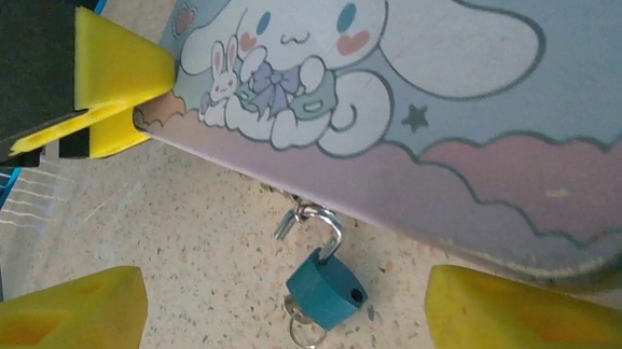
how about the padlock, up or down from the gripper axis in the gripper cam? down
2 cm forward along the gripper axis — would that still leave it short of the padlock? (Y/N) Y.
